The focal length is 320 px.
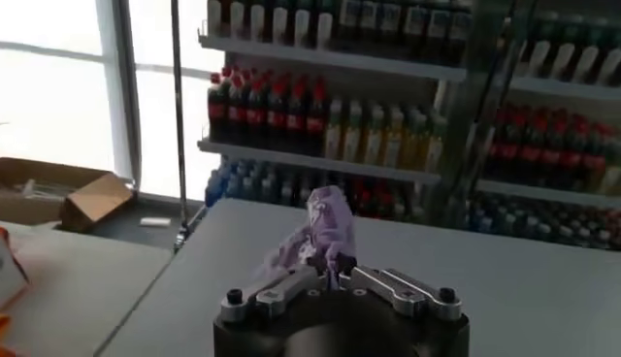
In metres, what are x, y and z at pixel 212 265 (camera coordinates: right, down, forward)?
(-0.150, 0.125, 0.490)

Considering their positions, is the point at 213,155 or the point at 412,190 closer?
the point at 412,190

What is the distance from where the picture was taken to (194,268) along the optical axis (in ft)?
1.576

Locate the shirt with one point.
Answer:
[322,233]

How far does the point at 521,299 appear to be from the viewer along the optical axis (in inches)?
19.57

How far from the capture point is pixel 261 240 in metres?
0.562

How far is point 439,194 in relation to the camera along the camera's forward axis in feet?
3.763

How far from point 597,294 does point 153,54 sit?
1955mm

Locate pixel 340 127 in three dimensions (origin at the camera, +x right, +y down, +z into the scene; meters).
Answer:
(0.105, -0.201, 1.146)

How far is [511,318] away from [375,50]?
0.896 m

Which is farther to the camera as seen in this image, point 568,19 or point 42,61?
point 42,61

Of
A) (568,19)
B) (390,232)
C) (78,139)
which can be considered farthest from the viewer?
(78,139)

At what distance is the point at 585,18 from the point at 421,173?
68.7 centimetres

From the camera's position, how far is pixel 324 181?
1339 mm

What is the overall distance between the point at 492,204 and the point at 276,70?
1.065m

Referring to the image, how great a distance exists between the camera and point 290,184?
4.265 feet

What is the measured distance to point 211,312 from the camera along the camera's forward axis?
41.1 cm

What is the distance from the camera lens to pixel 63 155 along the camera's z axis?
2001 millimetres
